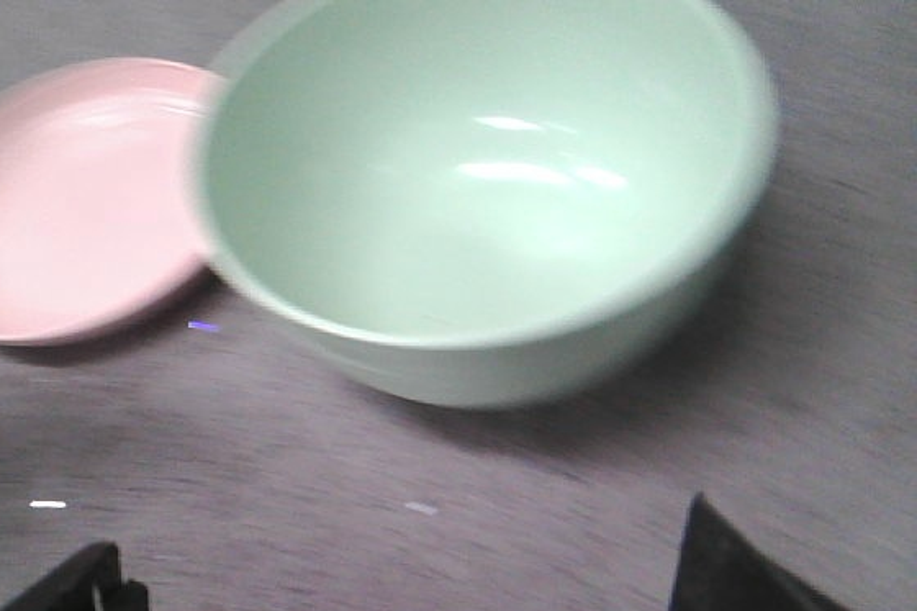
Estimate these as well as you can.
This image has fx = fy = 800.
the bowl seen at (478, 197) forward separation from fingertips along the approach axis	27.2 centimeters.
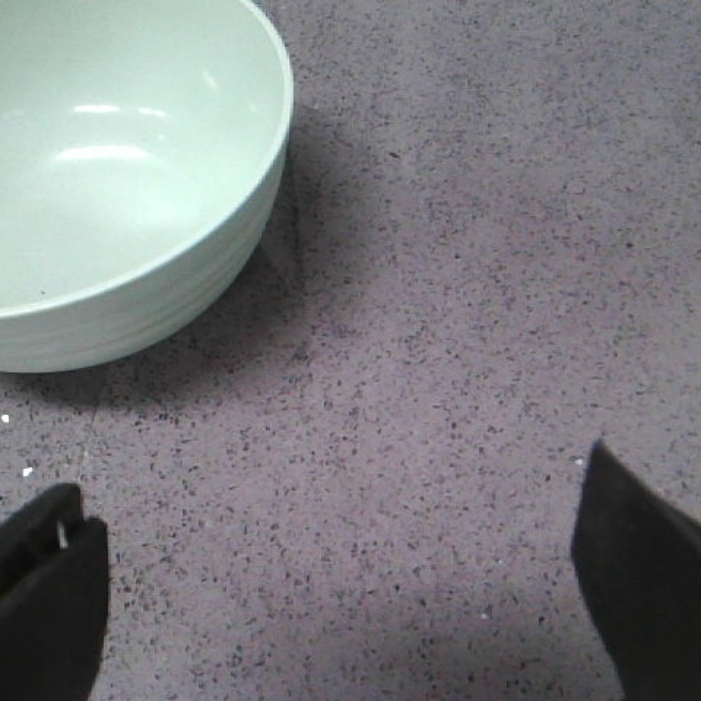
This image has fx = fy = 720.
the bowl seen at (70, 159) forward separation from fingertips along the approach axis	26.2 centimeters.
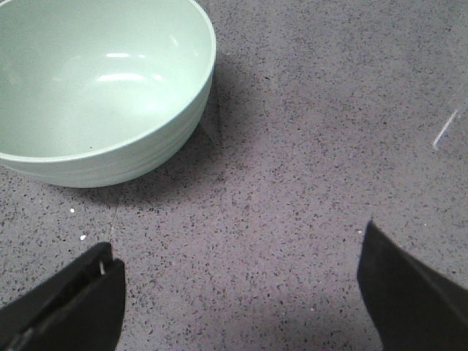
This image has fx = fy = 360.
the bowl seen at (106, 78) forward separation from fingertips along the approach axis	26.3 centimeters.
